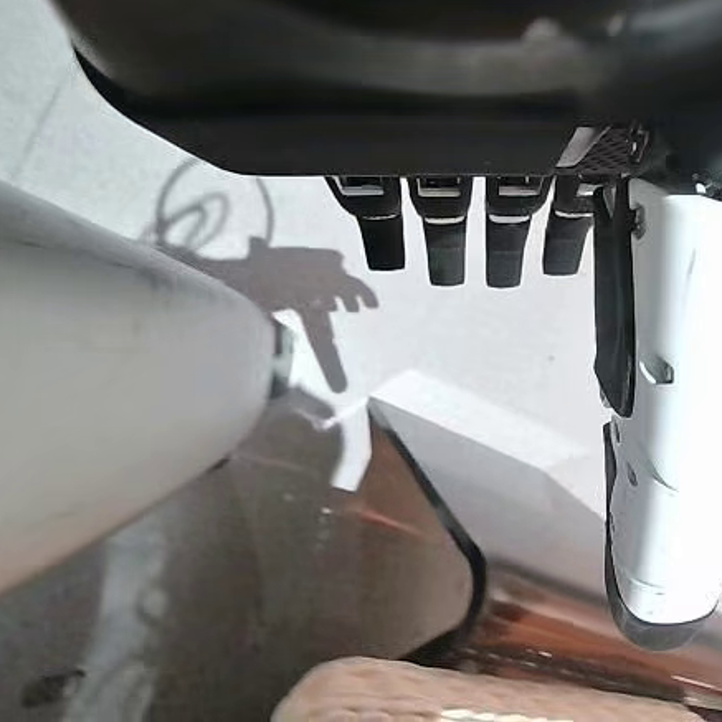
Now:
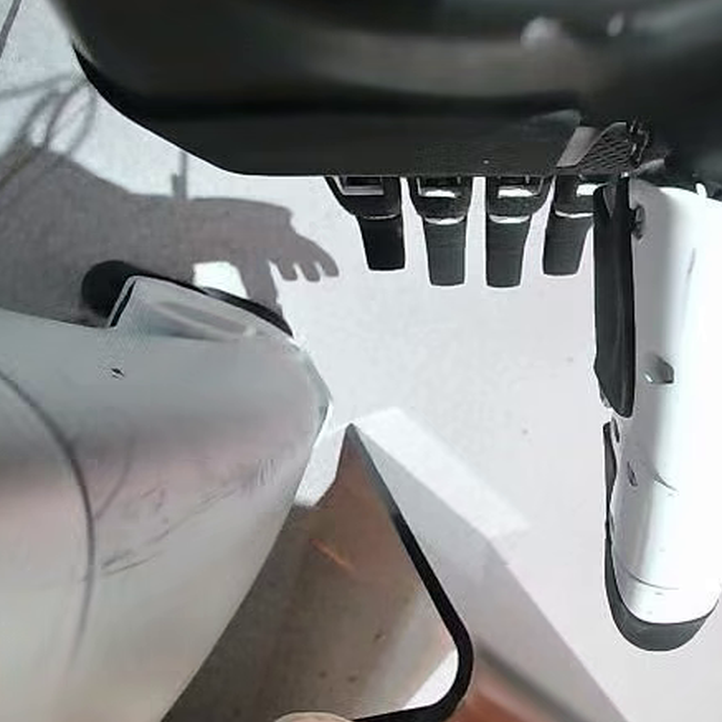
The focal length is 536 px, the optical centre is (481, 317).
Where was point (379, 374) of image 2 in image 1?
[383, 341]
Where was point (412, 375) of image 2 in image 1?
[418, 334]
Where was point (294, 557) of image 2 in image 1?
[354, 534]
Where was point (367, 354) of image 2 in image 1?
[365, 325]
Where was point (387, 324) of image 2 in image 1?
[376, 291]
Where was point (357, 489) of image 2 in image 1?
[396, 457]
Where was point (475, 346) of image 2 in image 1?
[474, 288]
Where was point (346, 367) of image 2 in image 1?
[348, 344]
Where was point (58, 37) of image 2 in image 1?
out of view
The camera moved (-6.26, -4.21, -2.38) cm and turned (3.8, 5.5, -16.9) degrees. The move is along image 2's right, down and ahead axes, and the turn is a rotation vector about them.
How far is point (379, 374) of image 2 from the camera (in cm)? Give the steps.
In image 1: (383, 341)
Lens distortion: small
Without the rotation = (383, 341) rotated by (-3.8, -5.5, 16.9) degrees = (321, 339)
Shift in x = 321 - 379 = -58 px
Pixels from centre = 321 - 481 = -160 px
Depth = (focal length × move right - pixels from centre × move ahead) / shift = (536 × (-6.26) - (-160) × (-2.38)) / (-58) = (-3355.36 - 380.8) / (-58) = -3736.16 / (-58) = 64.4 cm
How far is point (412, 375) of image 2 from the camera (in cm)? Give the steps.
In image 1: (418, 334)
Lens distortion: small
Without the rotation = (418, 334) rotated by (-3.8, -5.5, 16.9) degrees = (358, 343)
Shift in x = 358 - 412 = -54 px
Pixels from centre = 358 - 481 = -123 px
Depth = (focal length × move right - pixels from centre × move ahead) / shift = (536 × (-6.26) - (-123) × (-2.38)) / (-54) = (-3355.36 - 292.74) / (-54) = -3648.1 / (-54) = 67.6 cm
